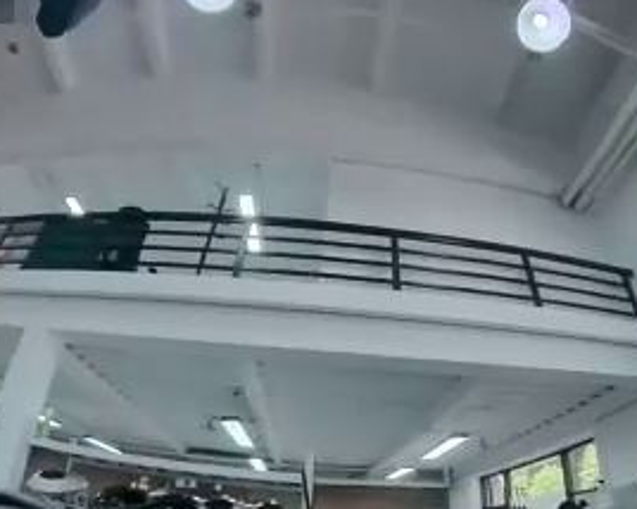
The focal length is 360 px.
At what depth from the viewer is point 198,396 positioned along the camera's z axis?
13.467ft

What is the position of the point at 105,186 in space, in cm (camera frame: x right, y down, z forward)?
(-374.2, -134.5, 607.2)

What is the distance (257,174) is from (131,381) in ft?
11.812

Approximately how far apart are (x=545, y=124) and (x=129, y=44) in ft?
19.187

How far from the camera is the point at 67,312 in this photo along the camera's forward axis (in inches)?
103.24

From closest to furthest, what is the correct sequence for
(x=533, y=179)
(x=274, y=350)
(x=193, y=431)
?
(x=274, y=350) < (x=533, y=179) < (x=193, y=431)

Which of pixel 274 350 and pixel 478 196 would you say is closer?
pixel 274 350

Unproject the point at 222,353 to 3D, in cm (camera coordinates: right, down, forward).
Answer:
(-73.7, 72.5, 259.9)

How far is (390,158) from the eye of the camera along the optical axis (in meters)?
4.365

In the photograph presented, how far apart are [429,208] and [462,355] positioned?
201.7 cm

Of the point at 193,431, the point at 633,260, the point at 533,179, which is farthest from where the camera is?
the point at 193,431

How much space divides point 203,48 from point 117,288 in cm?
376.0

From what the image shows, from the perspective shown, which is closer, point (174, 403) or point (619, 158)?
point (619, 158)

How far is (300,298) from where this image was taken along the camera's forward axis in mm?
2640

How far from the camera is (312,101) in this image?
15.870 feet

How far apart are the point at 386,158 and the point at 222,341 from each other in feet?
9.763

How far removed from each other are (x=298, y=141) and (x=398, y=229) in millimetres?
1798

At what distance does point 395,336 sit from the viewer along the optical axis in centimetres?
257.0

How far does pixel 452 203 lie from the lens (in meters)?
4.139

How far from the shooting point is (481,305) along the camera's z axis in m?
2.665

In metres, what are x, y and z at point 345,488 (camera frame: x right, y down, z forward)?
(0.575, 4.887, 6.473)

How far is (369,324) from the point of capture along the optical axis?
2.624 meters

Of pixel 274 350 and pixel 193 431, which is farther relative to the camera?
pixel 193 431
